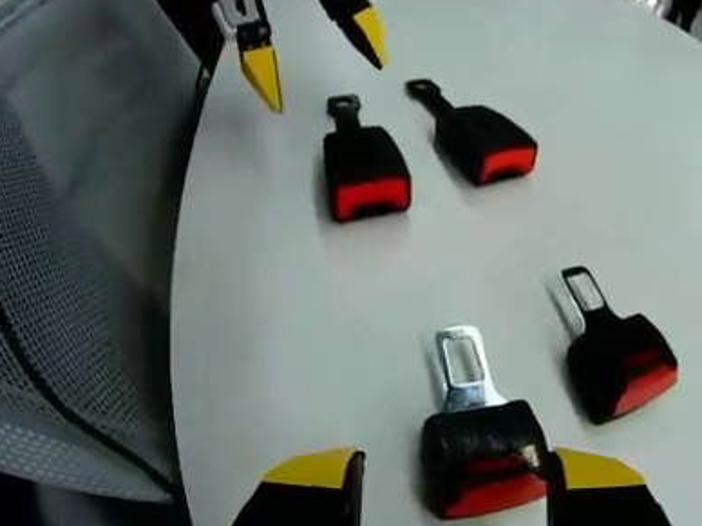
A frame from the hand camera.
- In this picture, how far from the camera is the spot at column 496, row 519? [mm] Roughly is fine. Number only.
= 135
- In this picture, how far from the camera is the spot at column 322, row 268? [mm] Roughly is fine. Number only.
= 225
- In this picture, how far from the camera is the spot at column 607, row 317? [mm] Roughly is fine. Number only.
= 173
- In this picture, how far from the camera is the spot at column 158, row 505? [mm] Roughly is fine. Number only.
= 154
